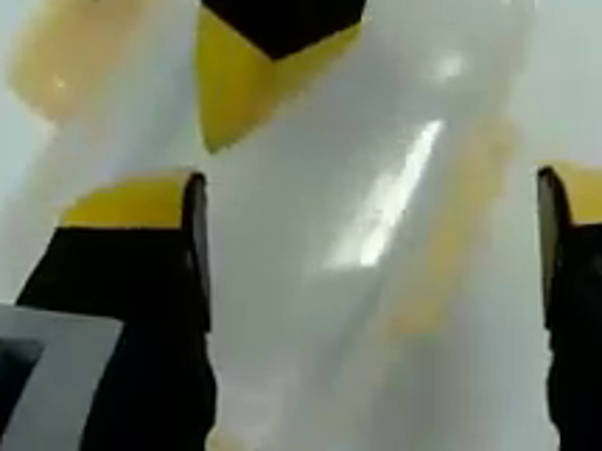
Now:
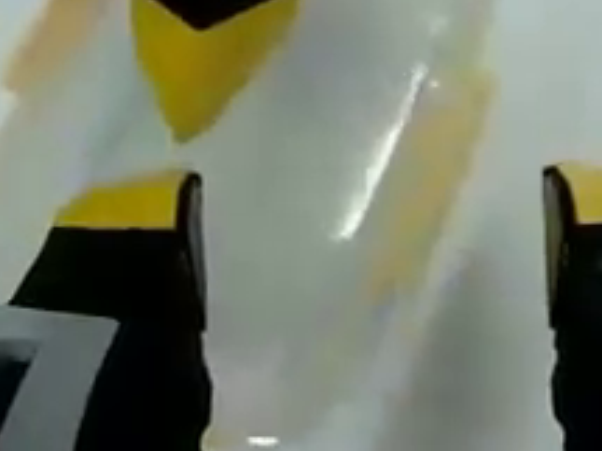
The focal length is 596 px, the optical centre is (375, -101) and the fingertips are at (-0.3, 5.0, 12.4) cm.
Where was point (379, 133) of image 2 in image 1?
[402, 168]
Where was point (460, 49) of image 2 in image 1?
[489, 95]
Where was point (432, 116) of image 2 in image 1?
[454, 160]
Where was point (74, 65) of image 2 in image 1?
[115, 84]
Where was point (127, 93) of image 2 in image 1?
[166, 111]
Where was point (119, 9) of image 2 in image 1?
[163, 33]
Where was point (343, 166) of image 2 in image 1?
[366, 198]
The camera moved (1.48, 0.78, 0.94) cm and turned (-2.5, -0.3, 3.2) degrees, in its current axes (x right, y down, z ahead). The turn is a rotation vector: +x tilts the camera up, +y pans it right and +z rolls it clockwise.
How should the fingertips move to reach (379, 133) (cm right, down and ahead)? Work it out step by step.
In image 1: (402, 168)
Lens distortion: significant, but it mostly cancels in the depth
With the camera's turn undone = (402, 168) rotated by (2.5, 0.3, -3.2) degrees = (419, 135)
Parallax in x = 419 - 379 = 40 px
Pixels from centre = 419 - 375 = 44 px
Depth = (focal length * move right - pixels from centre * move ahead) / parallax = (596 * 1.48 - 44 * 0.94) / 40 = (882.08 - 41.36) / 40 = 840.72 / 40 = 21.0 cm
Right of the camera ~ 0.1 cm
Down from the camera ~ 8.7 cm
From the fingertips = (right, down, depth) - fingertips = (0.1, 8.7, 21.0) - (-0.3, 5.0, 12.4) = (0.4, 3.7, 8.6) cm
Between the fingers? no
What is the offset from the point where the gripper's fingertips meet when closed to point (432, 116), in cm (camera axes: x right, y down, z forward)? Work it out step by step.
In image 1: (454, 160)
Lens distortion: too large to triangulate
Estimated depth ~ 20.6 cm
Right of the camera ~ 2.1 cm
Down from the camera ~ 7.9 cm
From the fingertips = (right, down, depth) - fingertips = (2.1, 7.9, 20.6) - (-0.3, 5.0, 12.4) = (2.4, 2.9, 8.2) cm
Between the fingers? no
